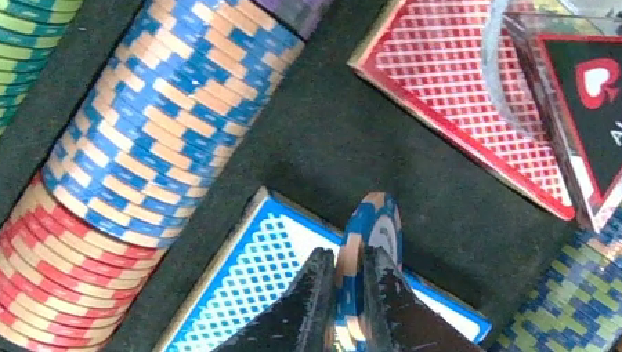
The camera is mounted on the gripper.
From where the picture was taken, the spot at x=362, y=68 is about 0.16 m away.
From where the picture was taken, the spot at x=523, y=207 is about 0.19 m away.
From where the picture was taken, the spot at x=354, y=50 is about 0.17 m away.
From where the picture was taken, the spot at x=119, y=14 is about 0.15 m away.
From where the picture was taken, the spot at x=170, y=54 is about 0.14 m away.
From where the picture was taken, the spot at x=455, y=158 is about 0.18 m away.
